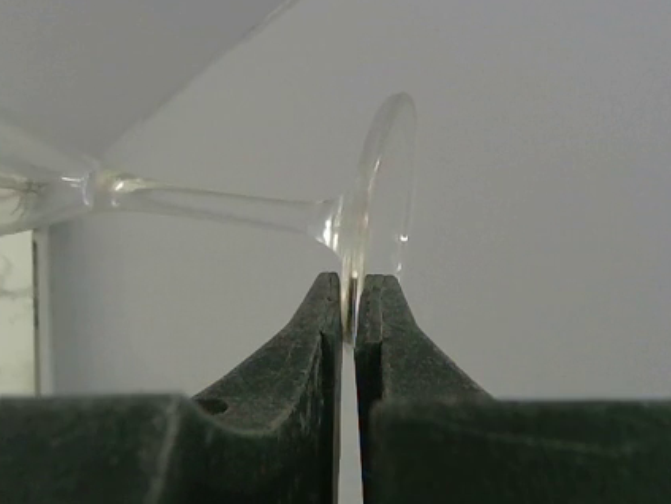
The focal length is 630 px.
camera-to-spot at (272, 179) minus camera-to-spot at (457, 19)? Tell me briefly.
9.2 cm farther.

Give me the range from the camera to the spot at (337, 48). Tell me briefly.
About 49.2 cm.

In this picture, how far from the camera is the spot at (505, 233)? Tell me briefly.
Somewhere near 38.3 cm.

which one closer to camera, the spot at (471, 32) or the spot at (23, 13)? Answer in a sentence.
The spot at (471, 32) is in front.

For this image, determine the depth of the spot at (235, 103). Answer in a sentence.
I'd estimate 55.7 cm.

